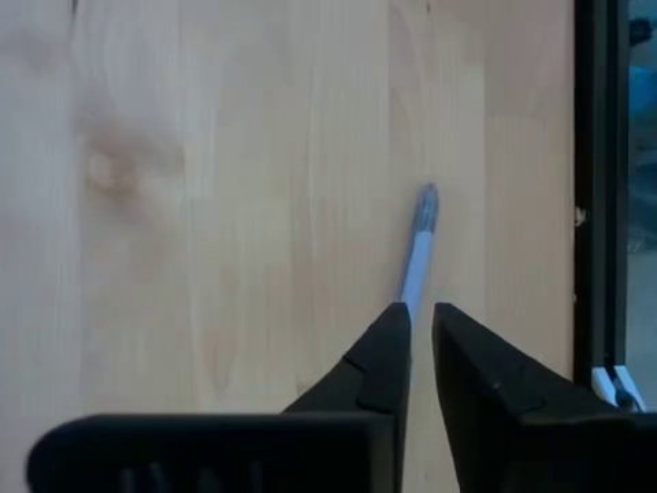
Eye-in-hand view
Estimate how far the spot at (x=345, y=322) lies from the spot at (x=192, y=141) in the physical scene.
11.1 centimeters
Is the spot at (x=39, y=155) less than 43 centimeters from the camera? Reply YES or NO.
YES
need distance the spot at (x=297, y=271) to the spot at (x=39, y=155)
12.4 centimeters
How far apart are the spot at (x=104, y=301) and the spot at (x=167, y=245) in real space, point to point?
3.8 centimeters
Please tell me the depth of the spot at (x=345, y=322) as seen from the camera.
21.6 centimeters
